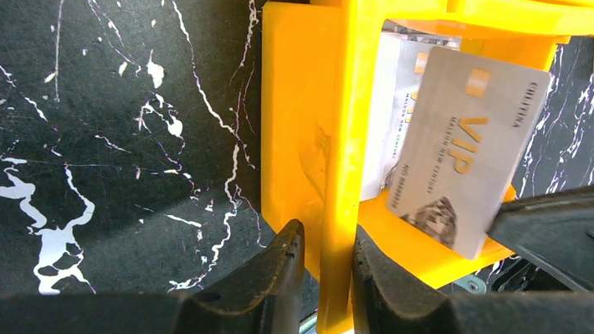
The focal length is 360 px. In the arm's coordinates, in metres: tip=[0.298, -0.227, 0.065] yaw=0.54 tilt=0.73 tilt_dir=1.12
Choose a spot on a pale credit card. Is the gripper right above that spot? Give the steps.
Pale credit card: pixel (482, 94)
Where the gripper would land: (268, 179)
Offset right in the picture ≈ 0.079 m
Offset up in the picture ≈ 0.044 m
Picture right, in the arm's axes = (cos(yaw), sin(yaw)) = (cos(0.54), sin(0.54)) = (0.858, 0.514)
Picture up, in the arm's axes = (-sin(yaw), cos(yaw)) = (-0.514, 0.858)
Move = offset right · picture right + offset up · picture up = 0.079 · (0.858, 0.514) + 0.044 · (-0.514, 0.858) = (0.045, 0.078) m
Goal = tip + move = (0.298, -0.227) + (0.045, 0.078) = (0.343, -0.149) m
Distance to move = √(0.045² + 0.078²) = 0.090 m
Lined up (within 0.02 m)? 0.090 ≥ 0.02, so no
